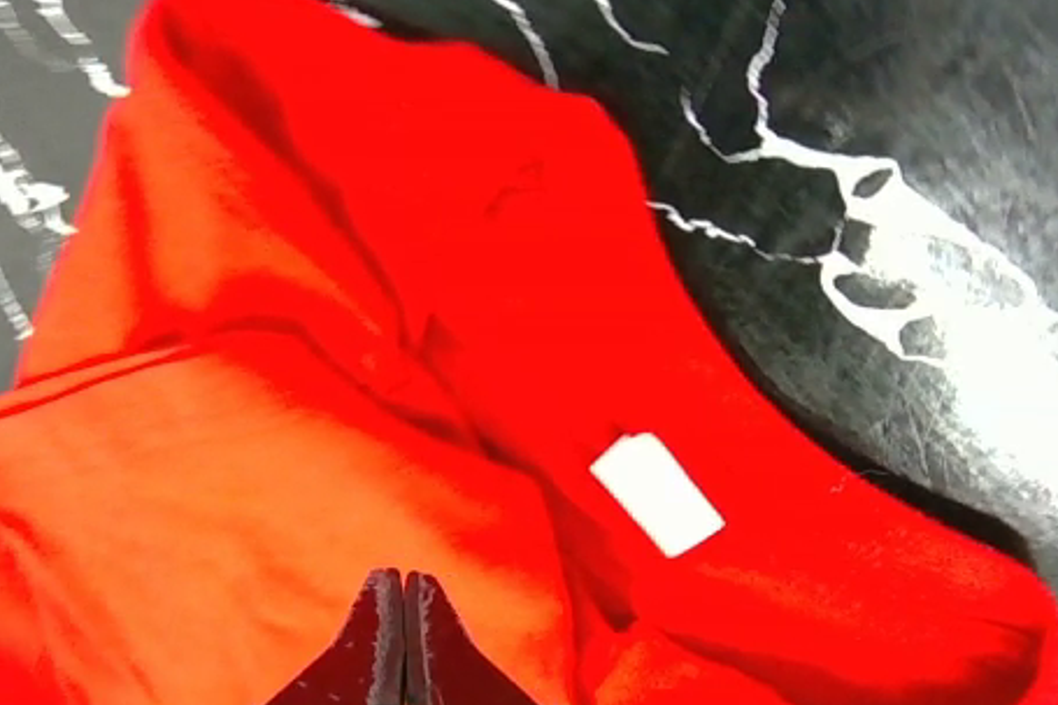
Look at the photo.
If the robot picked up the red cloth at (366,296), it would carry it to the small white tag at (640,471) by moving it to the right in the frame.
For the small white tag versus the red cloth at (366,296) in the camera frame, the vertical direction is down.
